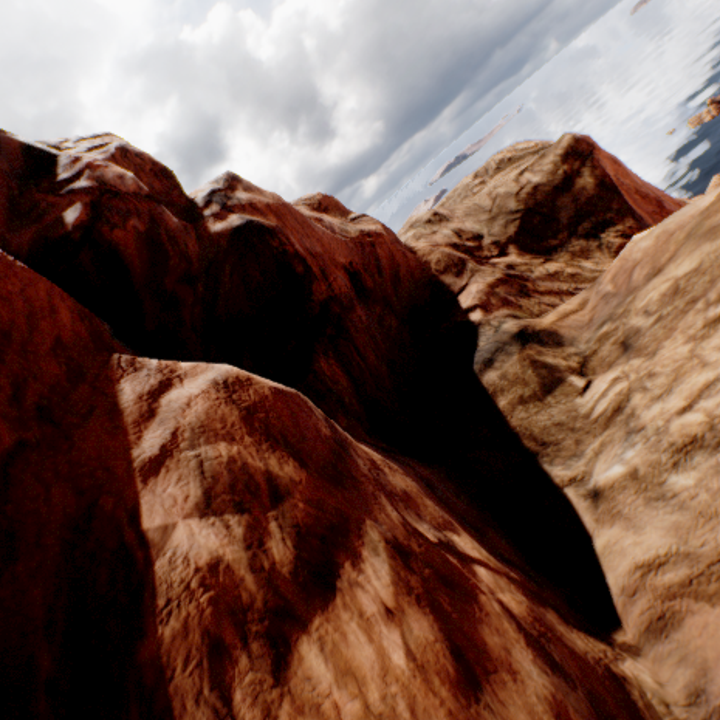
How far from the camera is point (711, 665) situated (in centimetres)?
454

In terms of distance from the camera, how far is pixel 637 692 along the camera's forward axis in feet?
15.3

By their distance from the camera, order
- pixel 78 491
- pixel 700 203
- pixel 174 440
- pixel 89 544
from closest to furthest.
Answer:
1. pixel 89 544
2. pixel 78 491
3. pixel 174 440
4. pixel 700 203

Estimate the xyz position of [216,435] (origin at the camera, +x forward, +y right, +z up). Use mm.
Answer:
(4356, -1308, -686)

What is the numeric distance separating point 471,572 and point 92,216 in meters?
7.05

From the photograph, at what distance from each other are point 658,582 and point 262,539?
14.0ft

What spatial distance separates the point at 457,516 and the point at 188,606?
425cm

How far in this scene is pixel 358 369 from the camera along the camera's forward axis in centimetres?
972

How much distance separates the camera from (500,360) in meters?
10.0

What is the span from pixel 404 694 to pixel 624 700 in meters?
2.67

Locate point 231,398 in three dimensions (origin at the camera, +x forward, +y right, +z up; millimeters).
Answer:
(4835, -1293, -388)

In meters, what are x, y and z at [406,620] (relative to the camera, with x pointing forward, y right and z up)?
(3.42, 0.30, -1.78)

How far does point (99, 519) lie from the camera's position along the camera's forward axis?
3.56m

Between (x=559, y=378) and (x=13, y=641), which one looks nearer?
(x=13, y=641)

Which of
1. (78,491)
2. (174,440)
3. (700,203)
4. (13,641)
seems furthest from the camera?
(700,203)

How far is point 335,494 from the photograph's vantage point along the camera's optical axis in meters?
4.42

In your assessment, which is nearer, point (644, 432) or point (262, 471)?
point (262, 471)

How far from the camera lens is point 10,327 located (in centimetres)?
442

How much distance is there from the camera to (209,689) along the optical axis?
2681 mm

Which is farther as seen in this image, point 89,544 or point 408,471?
point 408,471

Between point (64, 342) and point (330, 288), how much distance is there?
6414 mm

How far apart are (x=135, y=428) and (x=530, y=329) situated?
329 inches

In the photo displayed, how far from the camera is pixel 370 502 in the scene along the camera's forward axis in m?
4.75
